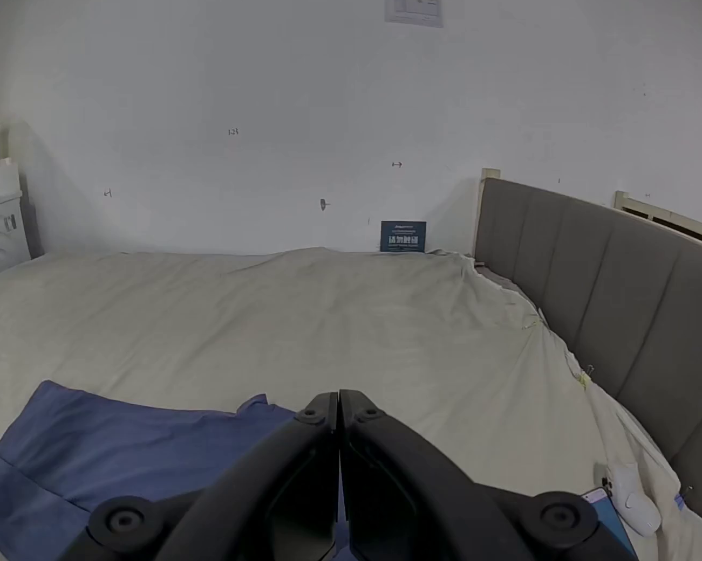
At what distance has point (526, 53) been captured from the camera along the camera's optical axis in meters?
0.87

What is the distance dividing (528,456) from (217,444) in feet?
1.38

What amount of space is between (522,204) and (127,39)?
162.1cm

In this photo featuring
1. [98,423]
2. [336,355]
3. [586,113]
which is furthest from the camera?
[586,113]

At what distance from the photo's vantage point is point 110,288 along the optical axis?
0.76 metres

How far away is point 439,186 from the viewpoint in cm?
109.8

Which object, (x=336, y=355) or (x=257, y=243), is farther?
(x=257, y=243)

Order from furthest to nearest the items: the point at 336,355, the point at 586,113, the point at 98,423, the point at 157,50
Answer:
the point at 586,113 → the point at 157,50 → the point at 336,355 → the point at 98,423

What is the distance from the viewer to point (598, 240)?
1.483ft

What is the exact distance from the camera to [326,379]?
500 mm

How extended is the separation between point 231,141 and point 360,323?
0.84 meters

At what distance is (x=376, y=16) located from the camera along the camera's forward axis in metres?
0.83

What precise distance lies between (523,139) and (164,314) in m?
1.37

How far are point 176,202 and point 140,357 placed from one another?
2.621 feet

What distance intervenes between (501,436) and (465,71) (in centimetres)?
116.6

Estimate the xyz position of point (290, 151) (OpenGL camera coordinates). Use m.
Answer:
(-0.221, 0.466, -1.031)

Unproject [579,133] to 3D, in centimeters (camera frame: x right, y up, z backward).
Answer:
(101.6, 63.0, -100.1)

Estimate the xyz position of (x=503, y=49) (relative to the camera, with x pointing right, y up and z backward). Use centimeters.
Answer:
(61.0, 89.6, -87.3)

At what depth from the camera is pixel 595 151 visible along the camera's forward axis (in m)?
1.03

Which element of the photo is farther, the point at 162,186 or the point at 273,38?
the point at 162,186

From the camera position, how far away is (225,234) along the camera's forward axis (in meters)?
1.14

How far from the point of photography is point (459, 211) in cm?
113.8
